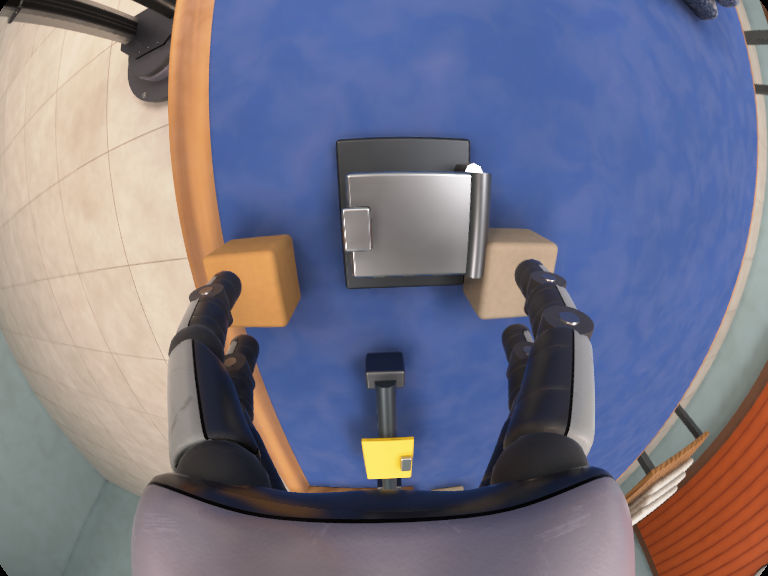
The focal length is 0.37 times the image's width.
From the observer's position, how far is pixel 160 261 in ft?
3.464

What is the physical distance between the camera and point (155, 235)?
100.2 centimetres

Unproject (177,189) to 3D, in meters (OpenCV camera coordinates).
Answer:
(-0.196, -0.093, 0.210)

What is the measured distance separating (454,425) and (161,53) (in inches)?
55.36

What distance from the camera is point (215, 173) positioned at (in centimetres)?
19.6

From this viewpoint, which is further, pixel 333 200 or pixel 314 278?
pixel 314 278

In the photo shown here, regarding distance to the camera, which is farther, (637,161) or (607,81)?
(637,161)

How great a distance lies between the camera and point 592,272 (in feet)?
0.791

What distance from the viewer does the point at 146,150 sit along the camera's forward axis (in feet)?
2.741

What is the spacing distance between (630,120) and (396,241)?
0.897ft

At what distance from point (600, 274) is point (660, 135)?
0.599 feet

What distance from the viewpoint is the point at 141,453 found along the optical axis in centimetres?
190.2

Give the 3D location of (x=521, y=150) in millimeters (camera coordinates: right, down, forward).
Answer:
(111, -111, 194)

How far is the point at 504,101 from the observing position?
0.582ft

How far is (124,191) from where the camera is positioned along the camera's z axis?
0.897 meters

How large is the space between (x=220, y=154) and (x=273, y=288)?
0.405 feet

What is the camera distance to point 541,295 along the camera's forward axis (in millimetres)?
92

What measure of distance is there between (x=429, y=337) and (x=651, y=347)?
0.374 m

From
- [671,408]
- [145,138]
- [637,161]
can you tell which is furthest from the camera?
[145,138]

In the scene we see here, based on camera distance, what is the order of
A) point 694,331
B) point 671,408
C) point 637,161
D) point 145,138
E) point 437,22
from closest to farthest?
point 437,22 < point 637,161 < point 694,331 < point 671,408 < point 145,138

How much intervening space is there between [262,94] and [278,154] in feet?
0.174

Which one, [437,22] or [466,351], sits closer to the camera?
[437,22]

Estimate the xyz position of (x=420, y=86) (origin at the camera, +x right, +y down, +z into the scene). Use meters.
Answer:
(0.027, -0.150, 0.174)
